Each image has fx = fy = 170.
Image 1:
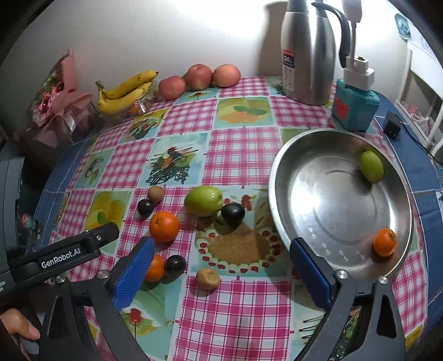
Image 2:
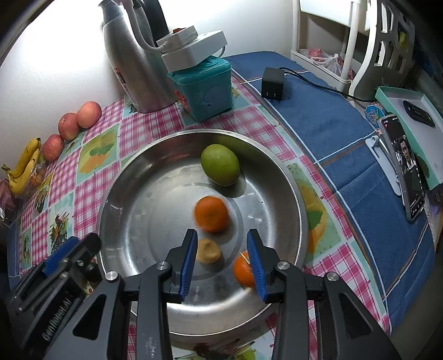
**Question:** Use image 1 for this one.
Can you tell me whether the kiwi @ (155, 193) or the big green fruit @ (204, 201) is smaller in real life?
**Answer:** the kiwi

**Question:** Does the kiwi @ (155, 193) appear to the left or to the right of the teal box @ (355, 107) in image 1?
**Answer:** left

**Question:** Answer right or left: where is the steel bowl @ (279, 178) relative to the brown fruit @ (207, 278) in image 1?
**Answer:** right

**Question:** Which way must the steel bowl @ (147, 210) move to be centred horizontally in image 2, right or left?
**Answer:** right

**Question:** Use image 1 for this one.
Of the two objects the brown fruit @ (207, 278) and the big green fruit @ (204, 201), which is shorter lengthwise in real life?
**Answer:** the brown fruit

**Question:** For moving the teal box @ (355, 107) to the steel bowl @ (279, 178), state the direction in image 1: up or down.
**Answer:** down

